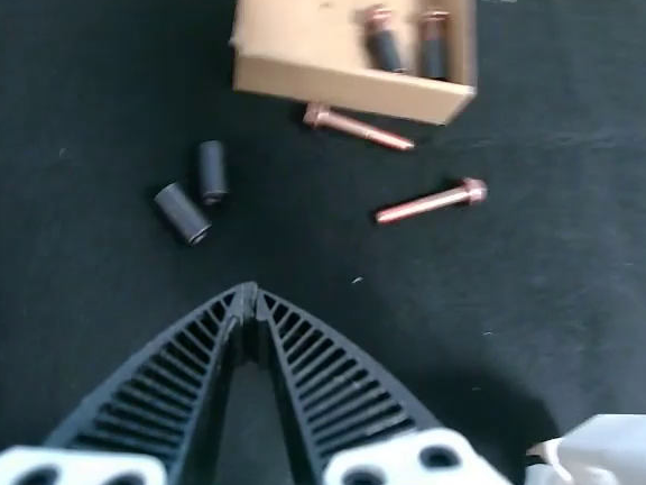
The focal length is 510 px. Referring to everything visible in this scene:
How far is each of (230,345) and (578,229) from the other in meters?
0.307

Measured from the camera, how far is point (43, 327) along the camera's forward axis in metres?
0.267

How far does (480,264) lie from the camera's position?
0.330 metres

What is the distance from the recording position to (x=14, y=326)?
26.4 centimetres

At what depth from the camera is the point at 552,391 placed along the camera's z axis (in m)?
0.312

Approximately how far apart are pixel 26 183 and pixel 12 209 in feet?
0.054

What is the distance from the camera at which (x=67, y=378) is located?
10.25 inches

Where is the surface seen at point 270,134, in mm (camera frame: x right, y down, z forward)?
(-34, -71, 329)

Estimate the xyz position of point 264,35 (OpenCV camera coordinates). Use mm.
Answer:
(-39, -138, 336)

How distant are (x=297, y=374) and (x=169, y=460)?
0.092 feet

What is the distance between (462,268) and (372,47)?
0.529 ft

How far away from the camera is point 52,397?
25.7 cm

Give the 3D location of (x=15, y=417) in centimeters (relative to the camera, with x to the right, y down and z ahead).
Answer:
(-15.4, 8.7, 25.0)

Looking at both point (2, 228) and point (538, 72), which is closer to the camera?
point (2, 228)

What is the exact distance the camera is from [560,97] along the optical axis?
38.5 centimetres

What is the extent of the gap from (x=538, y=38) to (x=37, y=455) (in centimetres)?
43.0

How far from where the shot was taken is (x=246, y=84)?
12.89 inches

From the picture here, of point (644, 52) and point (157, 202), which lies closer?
point (157, 202)

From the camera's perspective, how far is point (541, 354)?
31.8 centimetres

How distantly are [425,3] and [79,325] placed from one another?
31.7 centimetres
